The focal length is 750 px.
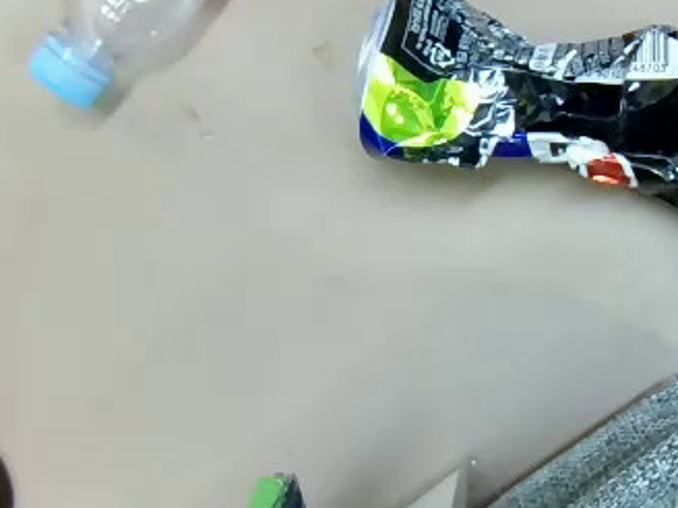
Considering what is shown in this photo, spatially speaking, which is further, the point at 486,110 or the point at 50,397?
the point at 50,397

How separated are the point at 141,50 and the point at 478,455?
20.2cm

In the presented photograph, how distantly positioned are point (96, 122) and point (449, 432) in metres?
0.194

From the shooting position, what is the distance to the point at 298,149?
27.6 centimetres

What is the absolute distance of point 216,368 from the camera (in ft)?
0.906

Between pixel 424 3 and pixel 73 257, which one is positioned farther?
pixel 73 257

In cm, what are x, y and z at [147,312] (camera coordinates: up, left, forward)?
(-2.3, 7.5, 28.8)

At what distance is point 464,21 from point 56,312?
0.662ft

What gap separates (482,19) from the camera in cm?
23.0

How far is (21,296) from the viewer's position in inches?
12.22

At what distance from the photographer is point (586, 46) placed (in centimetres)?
21.4

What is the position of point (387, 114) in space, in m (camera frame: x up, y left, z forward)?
(0.041, -0.014, 0.218)

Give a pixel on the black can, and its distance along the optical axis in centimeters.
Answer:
(575, 98), 20.6 centimeters

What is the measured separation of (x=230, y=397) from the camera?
10.75 inches

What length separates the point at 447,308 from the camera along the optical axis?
0.826 ft

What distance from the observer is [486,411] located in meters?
0.243

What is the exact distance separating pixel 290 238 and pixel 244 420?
6.9 centimetres

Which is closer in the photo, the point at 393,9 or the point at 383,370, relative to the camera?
the point at 393,9
